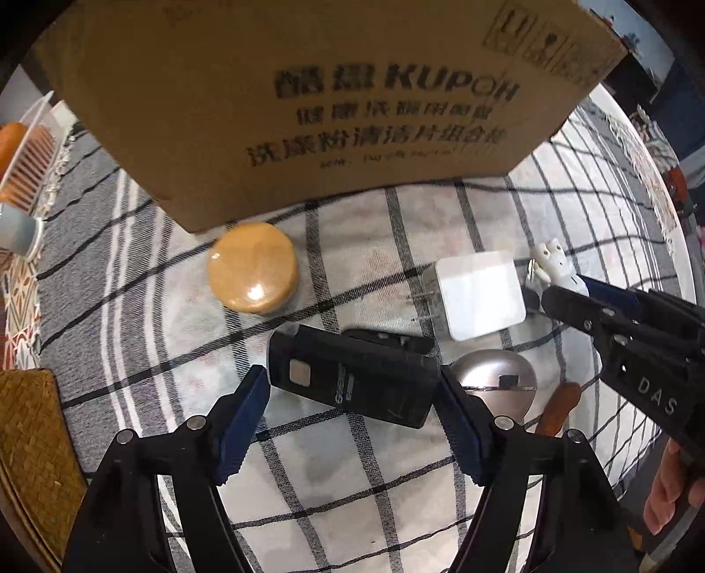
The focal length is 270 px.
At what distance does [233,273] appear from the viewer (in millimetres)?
106

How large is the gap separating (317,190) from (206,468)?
135 millimetres

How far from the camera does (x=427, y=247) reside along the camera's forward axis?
0.515ft

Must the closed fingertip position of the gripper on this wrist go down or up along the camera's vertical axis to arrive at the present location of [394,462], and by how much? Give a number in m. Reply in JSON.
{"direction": "down", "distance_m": 0.059}

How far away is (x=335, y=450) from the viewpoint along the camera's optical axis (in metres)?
0.13

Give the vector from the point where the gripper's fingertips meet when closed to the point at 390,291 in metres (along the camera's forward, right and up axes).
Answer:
(0.020, 0.023, 0.040)

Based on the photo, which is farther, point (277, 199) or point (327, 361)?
point (277, 199)

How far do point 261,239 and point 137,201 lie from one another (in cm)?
13.3

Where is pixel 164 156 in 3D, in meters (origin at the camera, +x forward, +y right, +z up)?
(0.071, -0.068, 0.052)

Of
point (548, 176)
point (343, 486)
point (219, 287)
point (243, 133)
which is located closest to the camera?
point (243, 133)

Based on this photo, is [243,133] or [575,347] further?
[575,347]

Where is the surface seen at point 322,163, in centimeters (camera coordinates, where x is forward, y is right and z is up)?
(11.4, -1.2, 6.3)

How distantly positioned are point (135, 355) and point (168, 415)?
0.04m

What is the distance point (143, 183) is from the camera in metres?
0.08

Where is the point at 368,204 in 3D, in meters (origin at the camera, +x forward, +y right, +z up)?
(0.158, 0.011, 0.058)

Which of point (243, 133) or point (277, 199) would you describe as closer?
point (243, 133)

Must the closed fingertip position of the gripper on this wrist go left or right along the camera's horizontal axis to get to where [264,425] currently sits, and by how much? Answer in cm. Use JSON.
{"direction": "left", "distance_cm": 4.6}

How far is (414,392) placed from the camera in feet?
0.33

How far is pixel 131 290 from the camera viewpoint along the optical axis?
13.6cm

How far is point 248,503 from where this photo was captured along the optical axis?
122mm

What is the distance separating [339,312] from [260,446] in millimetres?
89

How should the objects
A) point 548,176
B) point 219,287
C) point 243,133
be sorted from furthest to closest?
point 548,176 > point 219,287 > point 243,133

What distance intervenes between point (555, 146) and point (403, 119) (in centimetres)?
23.9

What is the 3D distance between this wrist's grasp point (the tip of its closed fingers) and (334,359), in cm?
2.6

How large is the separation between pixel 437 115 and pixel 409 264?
3.36 inches

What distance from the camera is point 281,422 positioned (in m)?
0.13

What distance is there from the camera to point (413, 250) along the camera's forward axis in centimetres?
15.6
